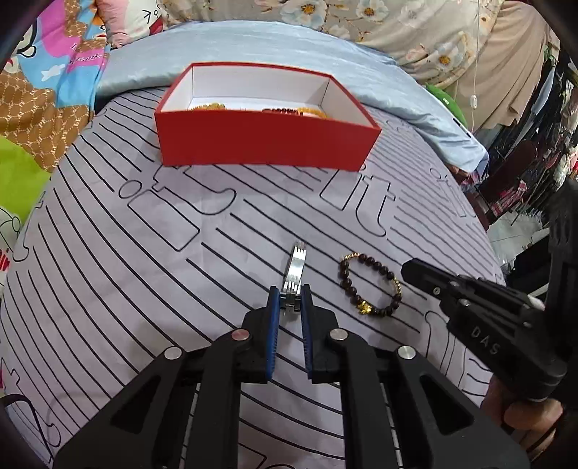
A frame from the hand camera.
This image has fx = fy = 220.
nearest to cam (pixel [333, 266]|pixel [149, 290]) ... pixel [149, 290]
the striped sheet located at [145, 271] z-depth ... 14 centimeters
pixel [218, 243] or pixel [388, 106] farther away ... pixel [388, 106]
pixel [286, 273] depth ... 17 centimeters
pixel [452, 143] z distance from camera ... 48 centimeters
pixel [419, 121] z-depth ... 45 centimeters
